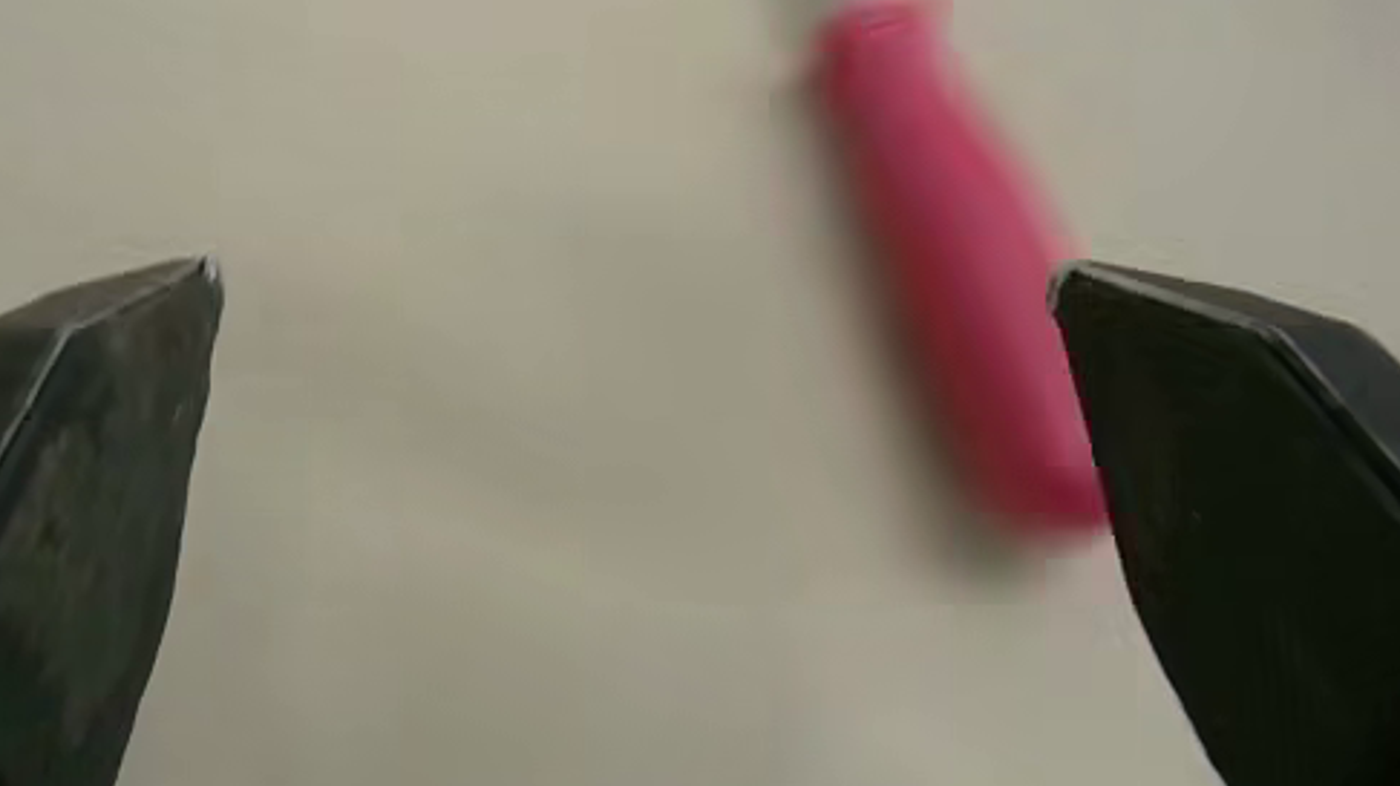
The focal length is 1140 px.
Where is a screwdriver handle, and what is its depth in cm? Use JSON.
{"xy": [954, 263], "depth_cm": 15.0}
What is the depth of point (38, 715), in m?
0.063
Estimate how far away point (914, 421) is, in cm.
15.1
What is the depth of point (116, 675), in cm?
7.3
